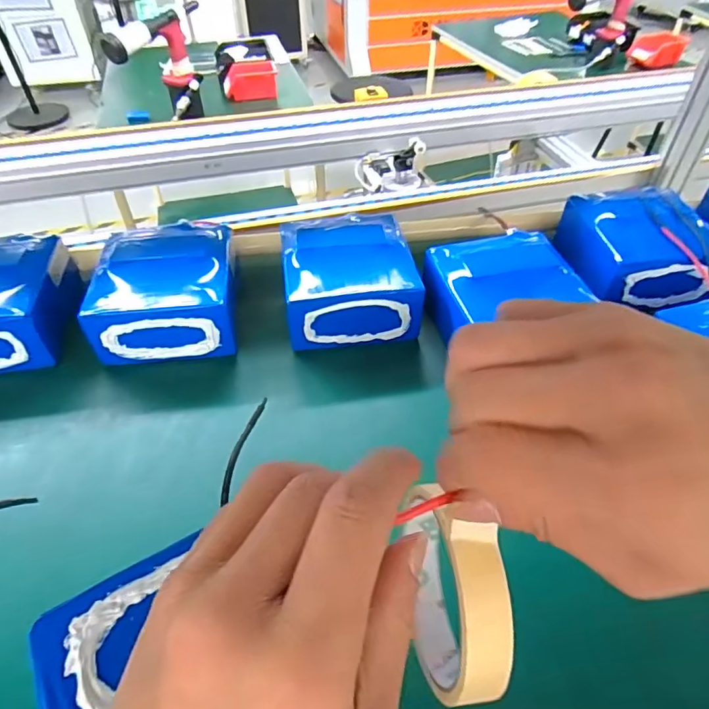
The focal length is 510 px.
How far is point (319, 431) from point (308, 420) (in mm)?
20

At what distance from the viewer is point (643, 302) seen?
570 mm

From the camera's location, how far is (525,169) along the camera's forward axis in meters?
1.499

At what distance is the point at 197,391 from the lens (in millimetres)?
524

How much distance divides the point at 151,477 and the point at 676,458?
41.3cm

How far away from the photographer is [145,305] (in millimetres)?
487

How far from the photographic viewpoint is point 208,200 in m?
2.076

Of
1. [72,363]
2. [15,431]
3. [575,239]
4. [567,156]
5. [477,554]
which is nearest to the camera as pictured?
[477,554]

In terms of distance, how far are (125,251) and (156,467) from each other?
0.234m

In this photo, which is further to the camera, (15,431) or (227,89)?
(227,89)

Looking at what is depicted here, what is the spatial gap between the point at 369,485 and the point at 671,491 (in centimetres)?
7.6

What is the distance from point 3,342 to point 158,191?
1.704 meters

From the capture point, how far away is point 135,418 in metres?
0.497

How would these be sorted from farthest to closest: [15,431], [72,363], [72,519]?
[72,363]
[15,431]
[72,519]

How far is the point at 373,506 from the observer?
0.139m

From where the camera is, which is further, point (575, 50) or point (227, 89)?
point (575, 50)

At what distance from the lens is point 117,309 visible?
1.602 feet

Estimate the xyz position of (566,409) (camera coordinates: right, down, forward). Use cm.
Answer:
(5.7, 1.5, 13.7)

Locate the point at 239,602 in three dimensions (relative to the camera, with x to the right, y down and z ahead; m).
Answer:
(-0.029, 0.063, 0.129)

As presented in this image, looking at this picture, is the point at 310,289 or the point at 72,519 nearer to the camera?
the point at 72,519

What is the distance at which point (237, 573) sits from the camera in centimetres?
13.6

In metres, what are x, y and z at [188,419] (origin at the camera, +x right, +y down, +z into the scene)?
(-0.162, 0.063, 0.495)

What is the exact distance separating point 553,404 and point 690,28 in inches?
89.24
